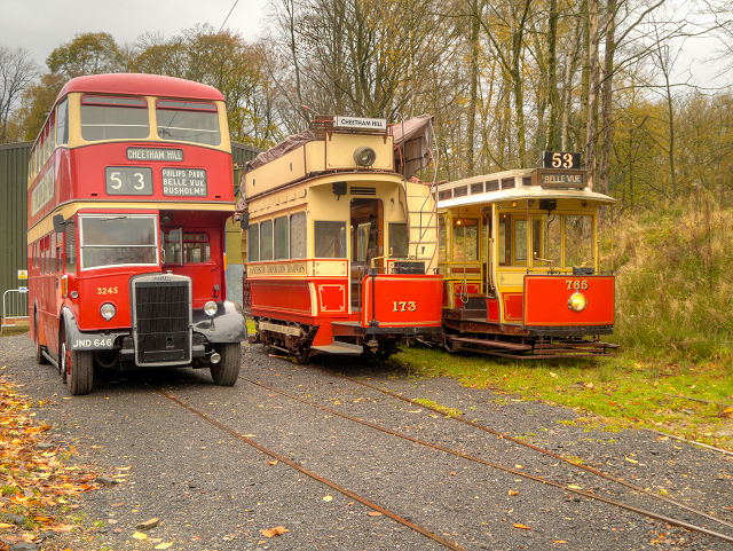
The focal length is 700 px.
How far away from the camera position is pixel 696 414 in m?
8.23

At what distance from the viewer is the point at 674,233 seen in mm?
15719

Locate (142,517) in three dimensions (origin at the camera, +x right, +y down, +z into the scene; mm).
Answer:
(-1633, 1762, 5078)

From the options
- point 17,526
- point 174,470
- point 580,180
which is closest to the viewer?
point 17,526

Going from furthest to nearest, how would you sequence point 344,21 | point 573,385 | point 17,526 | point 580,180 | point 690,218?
point 344,21
point 690,218
point 580,180
point 573,385
point 17,526

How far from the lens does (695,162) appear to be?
90.8 ft

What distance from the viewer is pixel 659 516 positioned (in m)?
4.91

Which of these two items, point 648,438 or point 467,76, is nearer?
point 648,438

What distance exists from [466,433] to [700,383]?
175 inches

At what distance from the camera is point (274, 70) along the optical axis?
32.6 meters

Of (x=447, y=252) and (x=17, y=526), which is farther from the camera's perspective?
(x=447, y=252)

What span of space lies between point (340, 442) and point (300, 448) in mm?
444

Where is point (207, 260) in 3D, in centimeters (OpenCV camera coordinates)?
(-261, -25, 1148)

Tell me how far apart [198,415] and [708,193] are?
44.1 ft

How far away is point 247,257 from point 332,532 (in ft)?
40.3

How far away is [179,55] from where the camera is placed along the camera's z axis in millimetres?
39500

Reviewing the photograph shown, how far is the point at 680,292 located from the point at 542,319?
378 centimetres

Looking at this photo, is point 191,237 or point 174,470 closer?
point 174,470

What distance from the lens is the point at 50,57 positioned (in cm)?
4438

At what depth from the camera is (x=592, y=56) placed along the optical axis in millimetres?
17344

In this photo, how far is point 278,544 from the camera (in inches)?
179

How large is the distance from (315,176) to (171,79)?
2.83 m

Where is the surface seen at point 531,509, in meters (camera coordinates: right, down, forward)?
(1.22, 1.73, 5.15)
